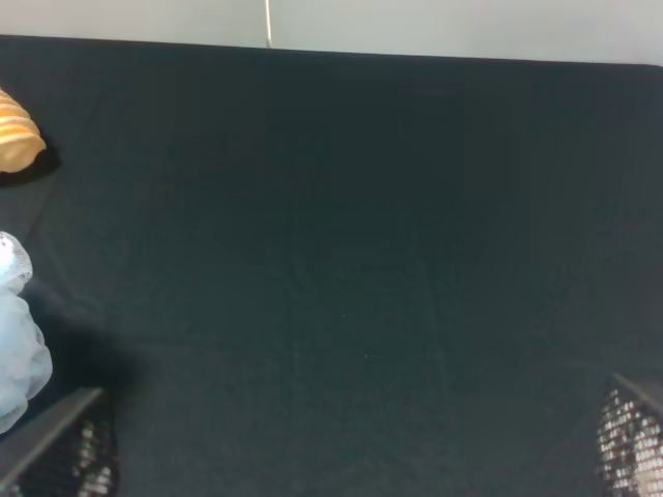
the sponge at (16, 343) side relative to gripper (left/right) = Left
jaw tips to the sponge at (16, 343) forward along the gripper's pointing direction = 8 inches
